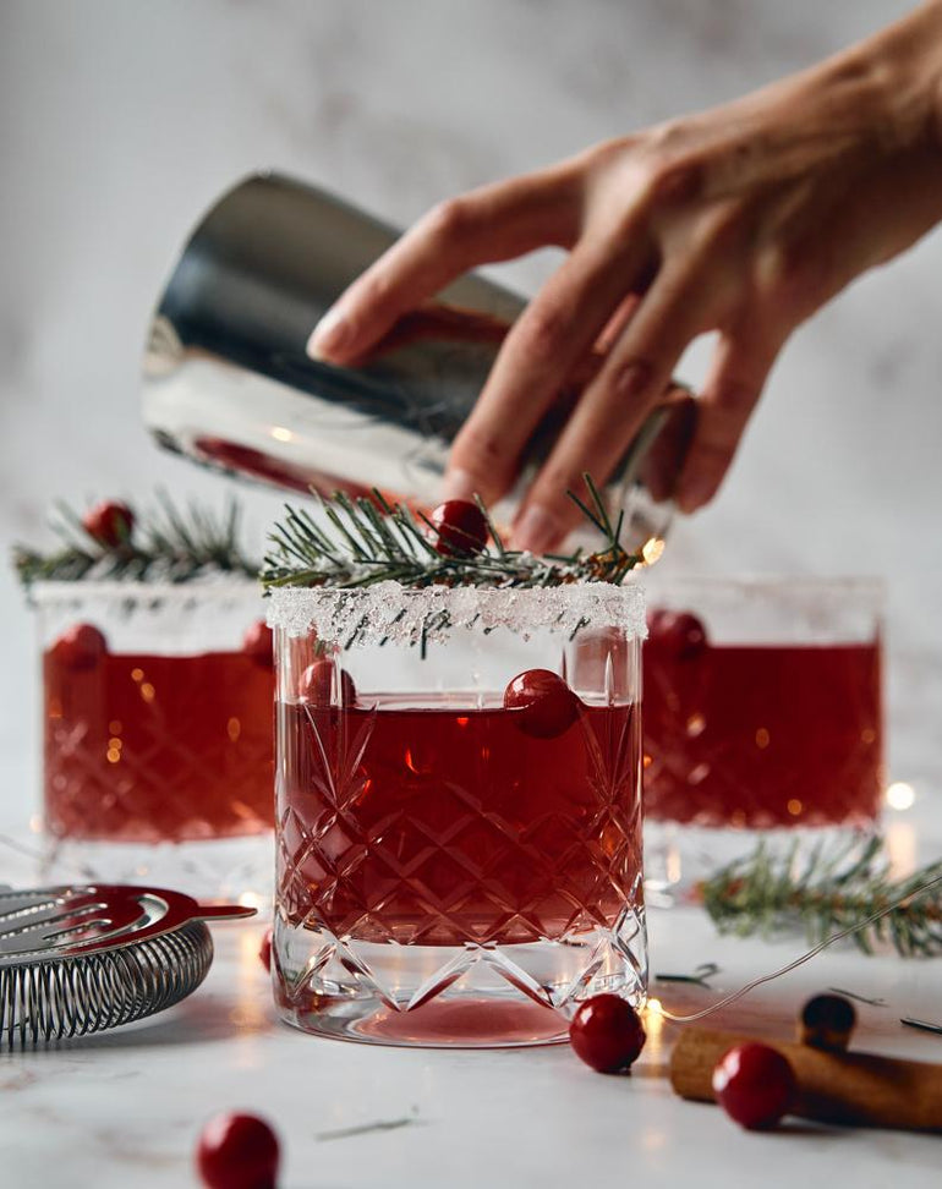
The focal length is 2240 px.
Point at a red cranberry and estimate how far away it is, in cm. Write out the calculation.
Pixel: (754, 1085)
Edge pixels: (735, 1047), (773, 1126)
Size in the image = √((773 − 735)² + (1126 − 1047)²) = 88 px
Physical size ≈ 1.6 cm
Depth = focal length × physical size / size in the image = 2240 × 1.6 / 88 = 40.7 cm
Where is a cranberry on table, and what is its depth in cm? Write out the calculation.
Pixel: (607, 1034)
Edge pixels: (587, 1000), (626, 1068)
Size in the image = √((626 − 587)² + (1068 − 1000)²) = 78 px
Physical size ≈ 1.6 cm
Depth = focal length × physical size / size in the image = 2240 × 1.6 / 78 = 45.9 cm
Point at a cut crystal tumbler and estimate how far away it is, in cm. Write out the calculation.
Pixel: (456, 810)
Edge pixels: (442, 1041), (471, 590)
Size in the image = √((471 − 442)² + (1041 − 590)²) = 452 px
Physical size ≈ 9.5 cm
Depth = focal length × physical size / size in the image = 2240 × 9.5 / 452 = 47.1 cm
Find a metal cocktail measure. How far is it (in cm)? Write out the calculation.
Pixel: (319, 405)
Edge pixels: (165, 291), (672, 511)
Size in the image = √((672 − 165)² + (511 − 291)²) = 553 px
Physical size ≈ 15.9 cm
Depth = focal length × physical size / size in the image = 2240 × 15.9 / 553 = 64.4 cm
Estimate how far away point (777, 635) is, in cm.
68.7
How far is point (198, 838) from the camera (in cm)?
65.8
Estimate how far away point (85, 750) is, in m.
0.656
